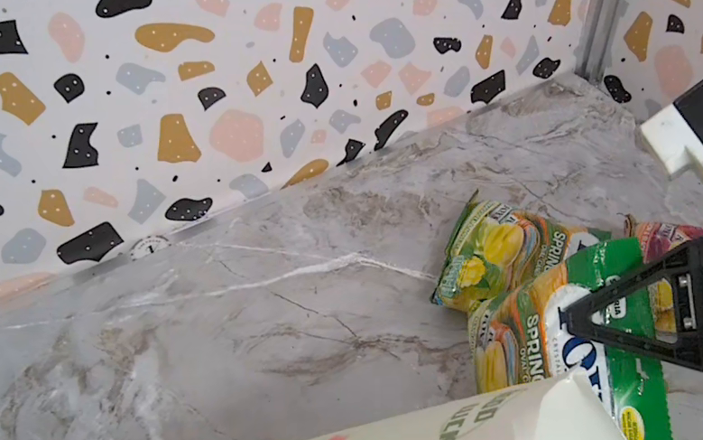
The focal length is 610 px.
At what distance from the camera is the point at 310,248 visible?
605 millimetres

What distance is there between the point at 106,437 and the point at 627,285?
1.288 ft

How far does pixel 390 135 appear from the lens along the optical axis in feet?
2.47

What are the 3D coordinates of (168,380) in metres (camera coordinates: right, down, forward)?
(-0.151, 0.128, 0.503)

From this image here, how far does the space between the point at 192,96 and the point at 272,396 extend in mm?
276

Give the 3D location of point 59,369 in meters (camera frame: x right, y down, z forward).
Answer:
(-0.244, 0.120, 0.516)

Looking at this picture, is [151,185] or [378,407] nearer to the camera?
[378,407]

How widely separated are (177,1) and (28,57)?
123 mm

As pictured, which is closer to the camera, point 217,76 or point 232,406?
point 232,406

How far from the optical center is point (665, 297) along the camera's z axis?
0.40 m

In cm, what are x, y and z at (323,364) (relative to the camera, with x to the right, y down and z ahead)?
(-2.3, 11.8, 50.7)

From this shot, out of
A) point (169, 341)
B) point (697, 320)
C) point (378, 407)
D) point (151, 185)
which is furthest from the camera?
point (151, 185)

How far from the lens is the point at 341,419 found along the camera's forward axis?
1.537 feet

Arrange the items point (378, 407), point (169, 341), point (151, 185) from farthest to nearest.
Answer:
point (151, 185) > point (169, 341) > point (378, 407)

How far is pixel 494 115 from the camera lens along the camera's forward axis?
760 millimetres

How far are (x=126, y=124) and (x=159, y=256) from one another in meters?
0.12

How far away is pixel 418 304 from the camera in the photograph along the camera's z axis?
549 millimetres

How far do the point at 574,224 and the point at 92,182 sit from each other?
0.46 m

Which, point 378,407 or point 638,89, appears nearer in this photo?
point 378,407

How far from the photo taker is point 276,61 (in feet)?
2.06

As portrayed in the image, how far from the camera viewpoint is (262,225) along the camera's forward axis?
63.3 cm

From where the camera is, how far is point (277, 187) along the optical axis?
70.3cm

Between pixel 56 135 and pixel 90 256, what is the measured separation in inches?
4.92
